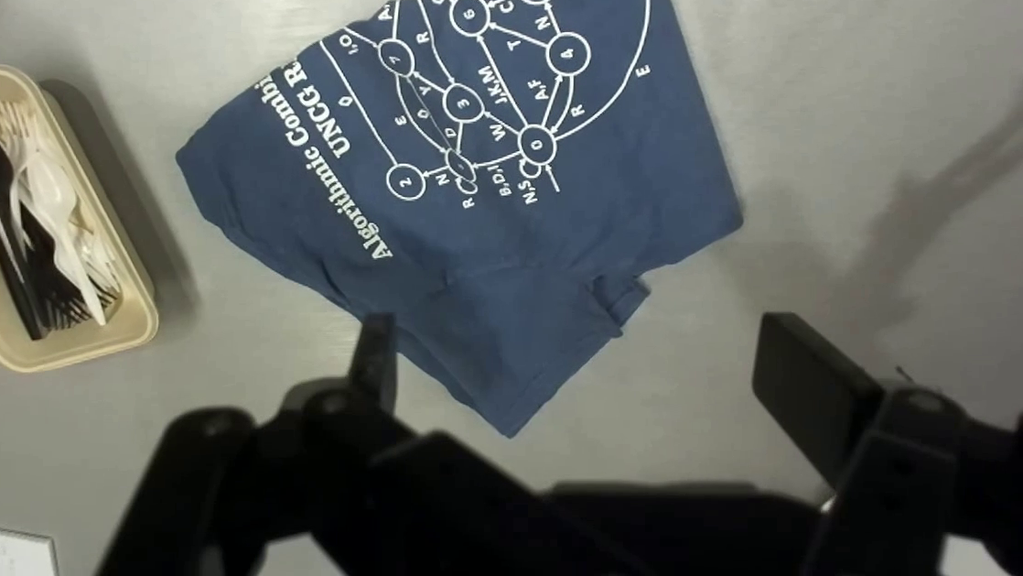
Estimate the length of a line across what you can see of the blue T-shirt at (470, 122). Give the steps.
Actual size ~ 28.0 cm
Edge pixels: (372, 17), (639, 304)
Size in pixels = sqrt((639 - 372)**2 + (304 - 17)**2) = 392 px
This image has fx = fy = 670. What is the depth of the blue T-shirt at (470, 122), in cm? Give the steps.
Depth = focal length * actual size / size in pixels = 670 * 28.0 / 392 = 47.9 cm
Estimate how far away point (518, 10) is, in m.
0.43
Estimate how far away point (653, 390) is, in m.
0.54
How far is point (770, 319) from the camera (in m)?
0.15
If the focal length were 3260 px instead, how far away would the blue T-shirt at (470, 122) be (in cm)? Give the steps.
Depth = focal length * actual size / size in pixels = 3260 * 28.0 / 392 = 232.9 cm
